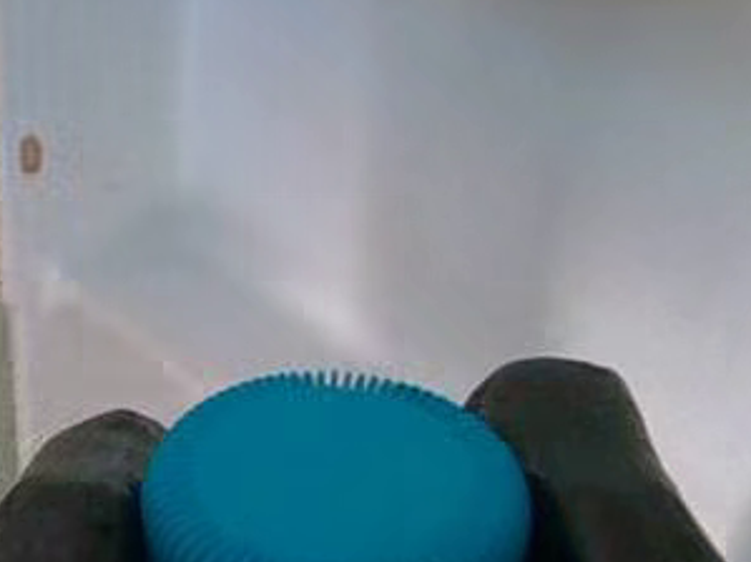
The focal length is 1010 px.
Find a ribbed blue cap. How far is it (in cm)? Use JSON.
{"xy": [335, 520], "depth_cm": 7.3}
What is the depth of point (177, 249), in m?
0.420
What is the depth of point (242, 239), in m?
0.404
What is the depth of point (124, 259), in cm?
41.4
